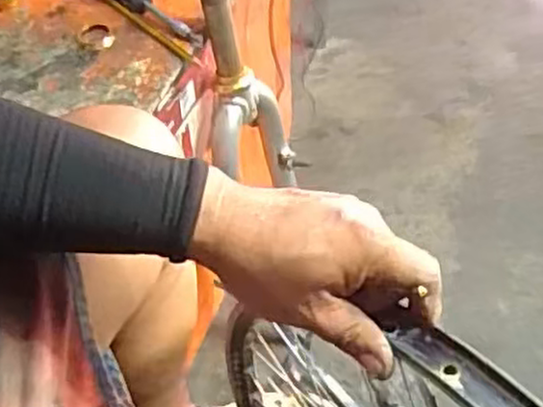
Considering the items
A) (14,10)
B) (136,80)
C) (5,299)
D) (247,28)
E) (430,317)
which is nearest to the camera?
(430,317)

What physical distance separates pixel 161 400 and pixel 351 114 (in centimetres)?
74.3

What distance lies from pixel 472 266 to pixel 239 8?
0.533 m

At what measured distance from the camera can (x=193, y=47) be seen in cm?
73.4

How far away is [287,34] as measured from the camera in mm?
1052

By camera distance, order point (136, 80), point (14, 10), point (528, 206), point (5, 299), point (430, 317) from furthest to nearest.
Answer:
point (528, 206) > point (14, 10) > point (136, 80) > point (5, 299) > point (430, 317)

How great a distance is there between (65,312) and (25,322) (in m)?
0.029

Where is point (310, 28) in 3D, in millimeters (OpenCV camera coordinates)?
(75, -340, 1433)

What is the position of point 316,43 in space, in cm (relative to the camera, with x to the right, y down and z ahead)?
(8.7, -31.5, 145.5)

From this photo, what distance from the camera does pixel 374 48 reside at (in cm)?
144.7

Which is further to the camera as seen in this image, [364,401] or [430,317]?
[364,401]

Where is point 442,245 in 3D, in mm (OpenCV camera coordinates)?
(265, 65, 1177)

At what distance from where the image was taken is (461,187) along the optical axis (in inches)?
49.16

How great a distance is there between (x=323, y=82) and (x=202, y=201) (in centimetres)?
97.1

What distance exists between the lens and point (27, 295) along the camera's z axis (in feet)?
1.645

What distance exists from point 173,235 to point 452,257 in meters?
0.791

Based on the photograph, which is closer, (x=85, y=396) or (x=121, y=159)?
(x=121, y=159)

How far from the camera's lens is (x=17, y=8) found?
2.607ft

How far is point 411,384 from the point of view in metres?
0.995

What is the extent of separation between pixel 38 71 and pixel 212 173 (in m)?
0.348

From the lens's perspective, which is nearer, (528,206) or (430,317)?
(430,317)

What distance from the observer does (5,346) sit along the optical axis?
0.499 metres

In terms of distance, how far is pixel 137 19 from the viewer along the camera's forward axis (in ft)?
2.492
